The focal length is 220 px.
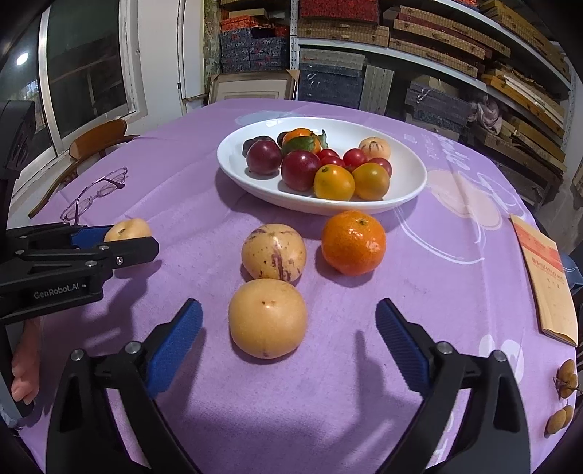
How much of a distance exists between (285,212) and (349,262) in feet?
0.303

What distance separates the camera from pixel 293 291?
4.78 inches

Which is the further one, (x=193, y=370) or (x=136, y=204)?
(x=136, y=204)

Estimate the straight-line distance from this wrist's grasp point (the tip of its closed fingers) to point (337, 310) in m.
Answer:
0.038

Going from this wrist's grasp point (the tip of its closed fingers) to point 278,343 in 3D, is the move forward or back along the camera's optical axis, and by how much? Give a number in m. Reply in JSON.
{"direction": "back", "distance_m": 0.024}

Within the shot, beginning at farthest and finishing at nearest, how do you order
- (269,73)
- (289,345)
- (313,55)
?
(269,73), (313,55), (289,345)

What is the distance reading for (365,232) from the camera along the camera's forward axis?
0.469 ft

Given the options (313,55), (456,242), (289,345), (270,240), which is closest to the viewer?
(289,345)

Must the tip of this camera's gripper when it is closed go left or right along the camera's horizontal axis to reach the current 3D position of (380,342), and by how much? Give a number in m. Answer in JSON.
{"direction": "right", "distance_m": 0.060}

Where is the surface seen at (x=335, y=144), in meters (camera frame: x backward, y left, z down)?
(-0.327, -0.074, -0.152)

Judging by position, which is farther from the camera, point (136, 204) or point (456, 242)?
point (136, 204)

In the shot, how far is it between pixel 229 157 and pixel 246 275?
15.5 centimetres

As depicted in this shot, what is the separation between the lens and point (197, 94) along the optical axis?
1267 mm

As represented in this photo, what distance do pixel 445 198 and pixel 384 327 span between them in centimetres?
25.1

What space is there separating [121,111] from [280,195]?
1.455 meters

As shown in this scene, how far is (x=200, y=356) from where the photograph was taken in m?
0.119

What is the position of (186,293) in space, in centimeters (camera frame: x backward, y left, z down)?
(-15.0, 7.5, 3.9)

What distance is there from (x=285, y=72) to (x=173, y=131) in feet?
3.370

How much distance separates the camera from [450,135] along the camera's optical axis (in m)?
0.941

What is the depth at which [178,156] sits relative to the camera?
0.320 m

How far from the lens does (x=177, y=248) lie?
0.593 ft

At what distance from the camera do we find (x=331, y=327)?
0.137 metres

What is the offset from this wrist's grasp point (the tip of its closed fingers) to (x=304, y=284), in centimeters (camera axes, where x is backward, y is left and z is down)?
(-3.1, -1.0, -0.4)

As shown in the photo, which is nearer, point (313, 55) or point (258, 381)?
point (258, 381)

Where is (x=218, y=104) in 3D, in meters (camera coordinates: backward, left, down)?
(-0.631, 0.239, -0.463)

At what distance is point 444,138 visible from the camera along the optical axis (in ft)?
1.625

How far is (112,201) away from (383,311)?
13.27 inches
